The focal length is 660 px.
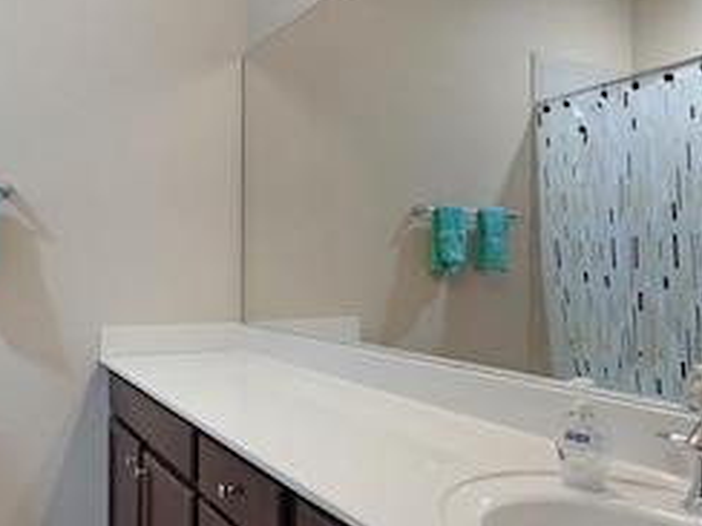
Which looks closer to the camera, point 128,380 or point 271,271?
point 128,380

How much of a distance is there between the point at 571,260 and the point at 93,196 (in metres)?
1.51

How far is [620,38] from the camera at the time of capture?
127cm

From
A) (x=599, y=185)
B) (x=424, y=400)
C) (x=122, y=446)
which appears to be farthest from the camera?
(x=122, y=446)

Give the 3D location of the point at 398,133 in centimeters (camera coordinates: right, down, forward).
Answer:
(10, -34, 177)

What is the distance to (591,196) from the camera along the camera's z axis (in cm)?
134

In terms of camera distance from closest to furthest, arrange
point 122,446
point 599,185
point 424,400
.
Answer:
point 599,185 → point 424,400 → point 122,446

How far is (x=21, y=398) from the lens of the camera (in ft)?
6.53

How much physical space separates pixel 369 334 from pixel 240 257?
2.60 ft

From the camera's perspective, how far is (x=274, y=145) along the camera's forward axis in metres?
2.26

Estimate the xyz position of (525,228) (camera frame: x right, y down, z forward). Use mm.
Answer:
(338, -71, 1450)

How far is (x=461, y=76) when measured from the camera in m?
1.59

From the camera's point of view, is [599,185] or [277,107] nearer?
[599,185]

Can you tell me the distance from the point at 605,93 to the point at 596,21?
14cm

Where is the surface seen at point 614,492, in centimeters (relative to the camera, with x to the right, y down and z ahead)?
(36, 33, 103)

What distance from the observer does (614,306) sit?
4.23ft

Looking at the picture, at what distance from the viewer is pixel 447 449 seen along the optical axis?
1248 mm

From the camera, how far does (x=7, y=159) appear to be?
196 centimetres

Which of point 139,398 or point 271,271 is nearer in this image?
point 139,398

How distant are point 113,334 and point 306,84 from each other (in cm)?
105

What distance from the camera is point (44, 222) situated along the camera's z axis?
2.03m

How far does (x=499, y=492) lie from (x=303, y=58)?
1.53m

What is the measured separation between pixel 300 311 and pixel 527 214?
88 centimetres
